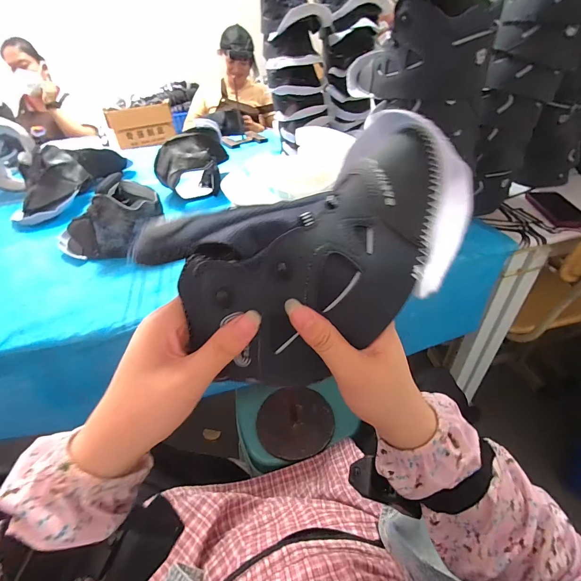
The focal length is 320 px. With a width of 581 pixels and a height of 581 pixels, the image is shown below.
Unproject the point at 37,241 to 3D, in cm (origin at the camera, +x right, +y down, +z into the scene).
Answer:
(-62.3, -12.0, 79.0)

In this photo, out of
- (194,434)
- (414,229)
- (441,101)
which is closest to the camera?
(414,229)

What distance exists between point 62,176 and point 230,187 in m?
0.53

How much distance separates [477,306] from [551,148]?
394 millimetres

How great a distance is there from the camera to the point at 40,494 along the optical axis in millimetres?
174

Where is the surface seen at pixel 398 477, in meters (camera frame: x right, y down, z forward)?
(0.080, 0.138, 0.237)

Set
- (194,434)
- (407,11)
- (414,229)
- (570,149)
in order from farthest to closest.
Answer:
(194,434) → (570,149) → (407,11) → (414,229)

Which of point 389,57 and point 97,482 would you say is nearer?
point 97,482

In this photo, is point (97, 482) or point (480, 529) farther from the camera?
point (480, 529)

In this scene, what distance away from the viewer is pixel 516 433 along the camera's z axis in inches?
45.39

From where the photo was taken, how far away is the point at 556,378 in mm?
1082

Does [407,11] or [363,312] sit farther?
[407,11]

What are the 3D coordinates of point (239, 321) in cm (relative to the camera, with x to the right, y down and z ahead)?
(-3.1, 1.9, 19.8)

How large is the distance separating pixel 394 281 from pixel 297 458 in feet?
1.86

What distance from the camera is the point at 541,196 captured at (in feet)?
2.58

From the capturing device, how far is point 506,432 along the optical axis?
3.852 ft

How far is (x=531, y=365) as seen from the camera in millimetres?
1145

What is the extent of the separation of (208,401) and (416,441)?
107.6 centimetres

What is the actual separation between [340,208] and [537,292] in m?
0.77

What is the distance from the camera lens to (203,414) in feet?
3.79

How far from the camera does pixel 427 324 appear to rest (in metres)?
0.70

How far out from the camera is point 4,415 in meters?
0.70

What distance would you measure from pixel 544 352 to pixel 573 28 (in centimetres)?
98.5
